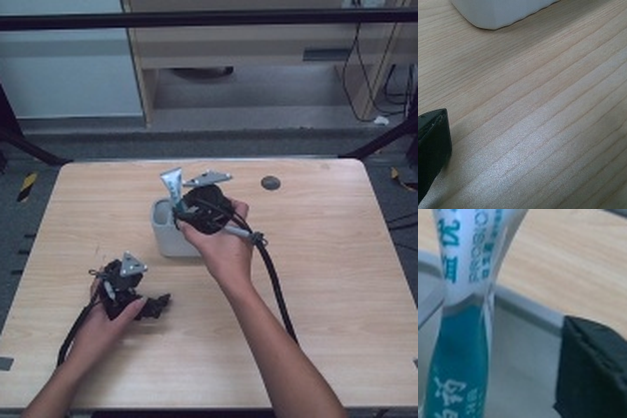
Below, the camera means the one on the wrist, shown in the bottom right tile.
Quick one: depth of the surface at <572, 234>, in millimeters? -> 371 millimeters
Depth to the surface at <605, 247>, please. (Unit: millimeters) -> 365 millimeters
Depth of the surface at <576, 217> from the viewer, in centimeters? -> 38.6 centimeters
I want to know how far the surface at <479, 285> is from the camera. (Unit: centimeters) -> 9.9 centimeters
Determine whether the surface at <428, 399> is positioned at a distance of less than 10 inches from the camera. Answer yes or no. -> Yes
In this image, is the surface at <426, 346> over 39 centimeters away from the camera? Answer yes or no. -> No
